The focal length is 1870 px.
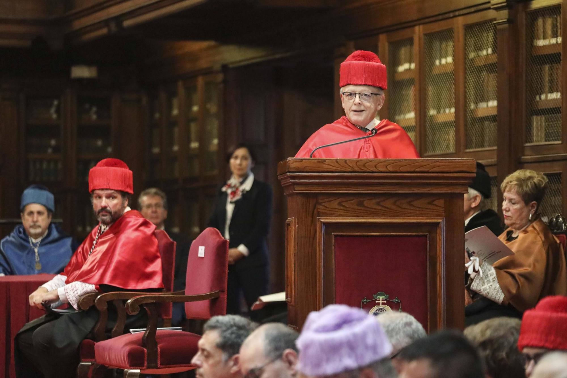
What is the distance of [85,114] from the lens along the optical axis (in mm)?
20859

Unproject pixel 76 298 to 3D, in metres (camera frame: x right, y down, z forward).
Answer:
(-1.09, 0.58, 9.91)

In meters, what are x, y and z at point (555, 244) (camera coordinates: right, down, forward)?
(1.37, 0.28, 9.41)

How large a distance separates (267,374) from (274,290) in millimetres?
12813

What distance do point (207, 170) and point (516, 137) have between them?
274 inches

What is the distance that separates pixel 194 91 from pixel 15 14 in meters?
2.23

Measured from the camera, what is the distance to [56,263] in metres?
13.6

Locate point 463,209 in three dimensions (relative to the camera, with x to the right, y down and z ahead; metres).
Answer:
(0.63, 0.07, 6.58)

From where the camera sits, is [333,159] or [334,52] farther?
[334,52]

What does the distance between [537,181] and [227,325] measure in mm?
3489

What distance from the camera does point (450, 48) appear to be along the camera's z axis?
13.8 metres

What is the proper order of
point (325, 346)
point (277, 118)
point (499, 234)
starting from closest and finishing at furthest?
point (325, 346)
point (499, 234)
point (277, 118)

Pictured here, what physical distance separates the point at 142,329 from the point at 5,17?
884 cm

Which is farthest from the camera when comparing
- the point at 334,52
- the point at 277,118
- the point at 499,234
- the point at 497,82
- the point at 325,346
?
the point at 277,118

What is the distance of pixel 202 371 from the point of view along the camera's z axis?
6.42 meters

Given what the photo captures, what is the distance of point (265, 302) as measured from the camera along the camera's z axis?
37.6 feet

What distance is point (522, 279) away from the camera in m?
9.08

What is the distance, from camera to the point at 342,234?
6.48 metres

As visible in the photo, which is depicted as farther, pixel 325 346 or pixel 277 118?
pixel 277 118

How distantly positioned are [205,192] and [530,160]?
7.17 m

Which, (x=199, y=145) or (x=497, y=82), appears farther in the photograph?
(x=199, y=145)

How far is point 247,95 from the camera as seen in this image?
723 inches

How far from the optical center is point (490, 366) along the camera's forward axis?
17.3ft
